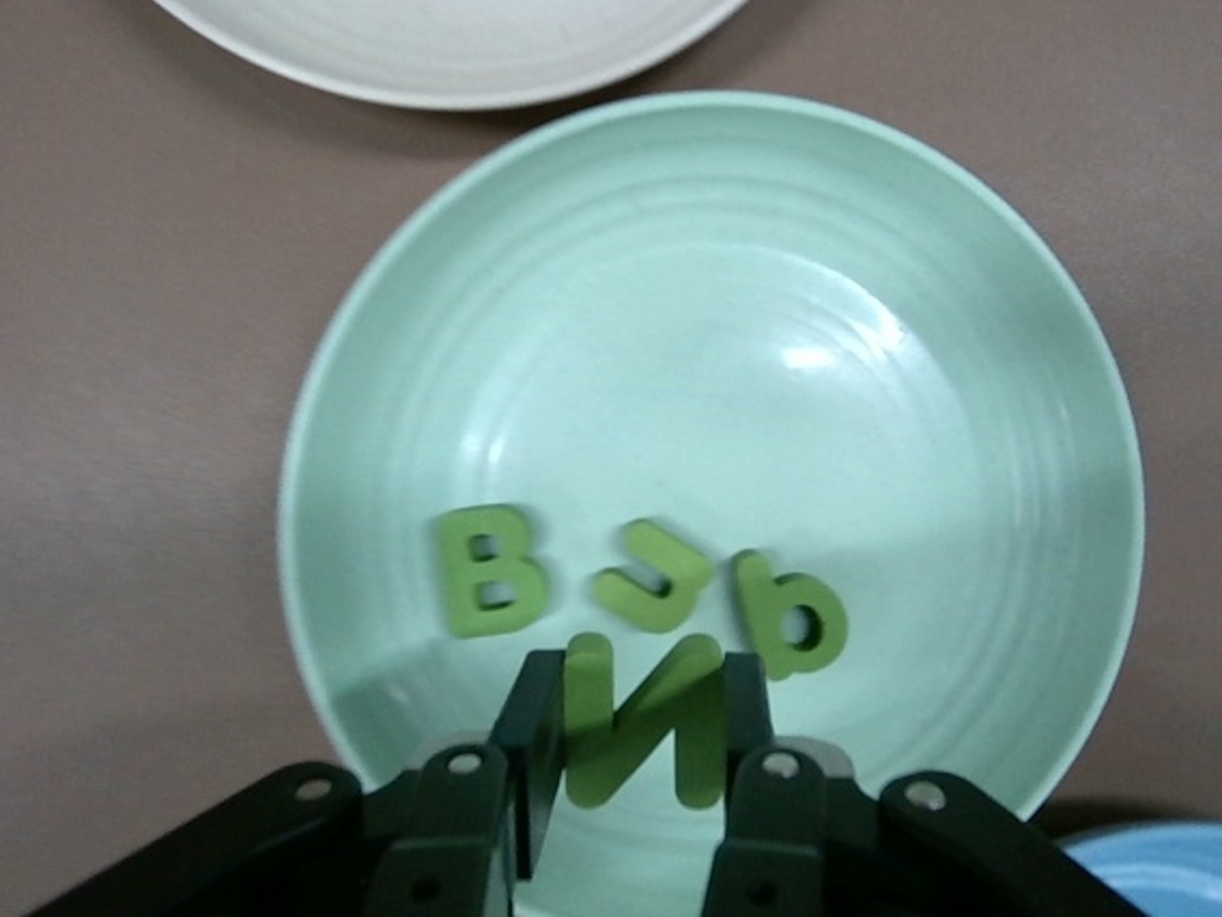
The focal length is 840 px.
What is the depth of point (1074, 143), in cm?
22.1
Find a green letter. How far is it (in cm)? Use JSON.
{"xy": [495, 582], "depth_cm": 20.1}
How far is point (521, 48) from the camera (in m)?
0.20
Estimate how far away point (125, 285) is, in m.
0.20
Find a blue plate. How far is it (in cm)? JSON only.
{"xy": [1177, 868], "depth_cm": 21.0}
